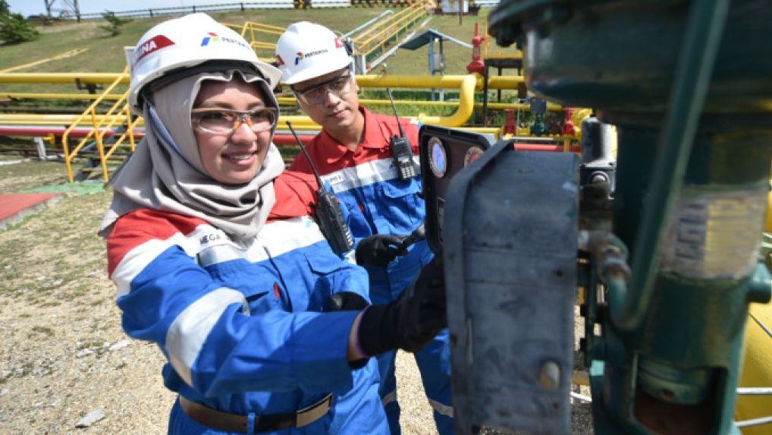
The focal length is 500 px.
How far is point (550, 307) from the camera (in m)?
0.524
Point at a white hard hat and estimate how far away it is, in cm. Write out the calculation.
Location: (189, 52)
Edge pixels: (131, 60), (249, 45)
Size in pixels = sqrt((249 - 131)^2 + (60 - 45)^2) = 119 px
Actual size: about 21.9 cm
Distance from the camera = focal length * actual size / size in pixels = 500 * 21.9 / 119 = 92.0 cm
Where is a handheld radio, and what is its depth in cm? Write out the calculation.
Location: (327, 210)
Edge pixels: (288, 120), (345, 252)
Size in pixels = sqrt((345 - 288)^2 + (252 - 120)^2) = 144 px
Actual size: about 31.3 cm
Distance from the camera = focal length * actual size / size in pixels = 500 * 31.3 / 144 = 108.7 cm
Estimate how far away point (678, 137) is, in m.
0.406
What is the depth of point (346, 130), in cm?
147.4
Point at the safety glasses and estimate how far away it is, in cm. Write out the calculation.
Location: (233, 120)
Edge pixels: (192, 121), (277, 119)
Size in pixels = sqrt((277 - 192)^2 + (121 - 119)^2) = 85 px
Actual size: about 15.6 cm
Distance from the camera = focal length * actual size / size in pixels = 500 * 15.6 / 85 = 91.8 cm
